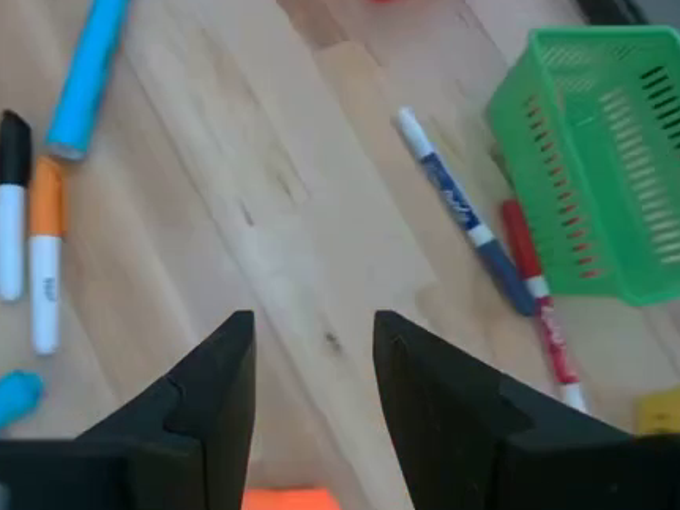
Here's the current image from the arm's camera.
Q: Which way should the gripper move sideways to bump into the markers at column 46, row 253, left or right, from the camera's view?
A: left
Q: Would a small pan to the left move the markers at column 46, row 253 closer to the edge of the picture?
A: no
